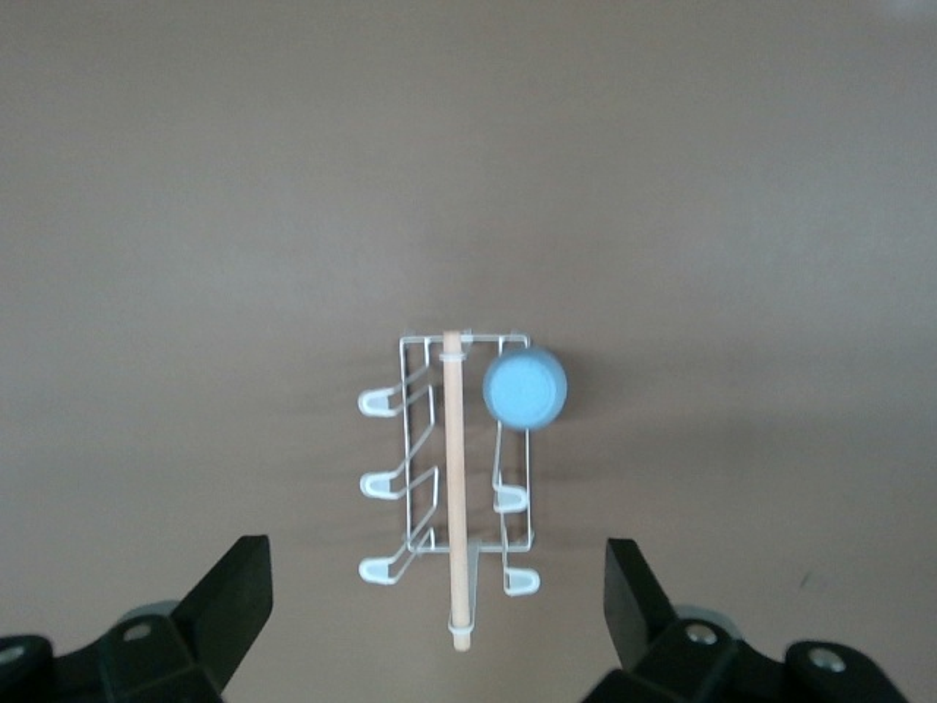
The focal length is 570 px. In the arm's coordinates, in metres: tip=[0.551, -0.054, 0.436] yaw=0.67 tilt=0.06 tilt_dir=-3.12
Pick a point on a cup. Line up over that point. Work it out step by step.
Cup: at (526, 388)
Spot straight below the gripper: (483, 394)
Offset right in the picture ≈ 0.038 m
Offset up in the picture ≈ 0.022 m
Picture right, in the arm's axes = (cos(yaw), sin(yaw)) = (cos(0.67), sin(0.67)) = (0.784, 0.621)
Picture up, in the arm's axes = (-sin(yaw), cos(yaw)) = (-0.621, 0.784)
Move = offset right · picture right + offset up · picture up = 0.038 · (0.784, 0.621) + 0.022 · (-0.621, 0.784) = (0.016, 0.041) m
Goal = tip + move = (0.551, -0.054) + (0.016, 0.041) = (0.567, -0.013) m
Length of the move = √(0.016² + 0.041²) = 0.044 m
Already lined up (within 0.02 m)? 0.044 ≥ 0.02, so no
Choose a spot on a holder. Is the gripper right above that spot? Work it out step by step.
Holder: at (454, 482)
Spot straight below the gripper: (483, 394)
Offset right in the picture ≈ -0.018 m
Offset up in the picture ≈ -0.047 m
Picture right, in the arm's axes = (cos(yaw), sin(yaw)) = (cos(0.67), sin(0.67)) = (0.784, 0.621)
Picture up, in the arm's axes = (-sin(yaw), cos(yaw)) = (-0.621, 0.784)
Move = offset right · picture right + offset up · picture up = -0.018 · (0.784, 0.621) + (-0.047) · (-0.621, 0.784) = (0.015, -0.048) m
Goal = tip + move = (0.551, -0.054) + (0.015, -0.048) = (0.566, -0.102) m
Length of the move = √(0.015² + (-0.048)²) = 0.050 m
Lined up (within 0.02 m)? 0.050 ≥ 0.02, so no
